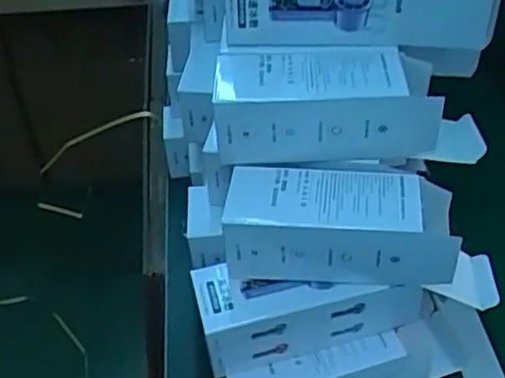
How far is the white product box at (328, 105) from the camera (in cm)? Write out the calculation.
Opposite edges: (213, 111), (444, 100)
Physical size ~ 20.8 cm
Apparent size = sqrt((444 - 213)**2 + (111 - 100)**2) = 231 px
Focal length ~ 650 px
Distance from the camera = focal length * physical size / apparent size = 650 * 20.8 / 231 = 58.5 cm
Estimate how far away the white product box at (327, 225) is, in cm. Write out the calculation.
Opposite edges: (223, 230), (462, 239)
Physical size ~ 21.0 cm
Apparent size = sqrt((462 - 223)**2 + (239 - 230)**2) = 239 px
Distance from the camera = focal length * physical size / apparent size = 650 * 21.0 / 239 = 57.1 cm
